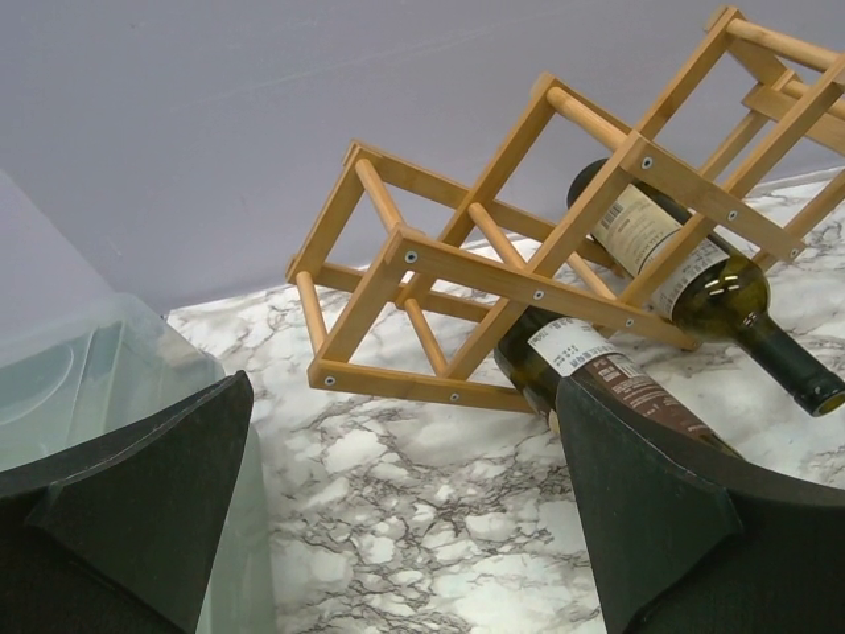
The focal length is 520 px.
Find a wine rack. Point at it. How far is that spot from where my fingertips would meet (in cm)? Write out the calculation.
Where the fingertips would meet: pixel (403, 389), depth ≈ 14.9 cm
Wine rack: pixel (802, 108), depth ≈ 32.9 cm
Forward = object depth - fingertip depth = 32.9 - 14.9 = 18.0 cm
Right of the fingertips ≈ 24.8 cm
Down from the fingertips ≈ -15.7 cm
Total distance = √(forward² + right² + down²) = √(18.0² + 24.8² + (-15.7)²) = 34.4 cm
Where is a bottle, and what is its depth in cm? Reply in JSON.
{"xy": [714, 297], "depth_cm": 38.8}
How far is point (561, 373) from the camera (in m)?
0.36
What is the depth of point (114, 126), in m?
0.52
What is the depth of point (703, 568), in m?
0.07
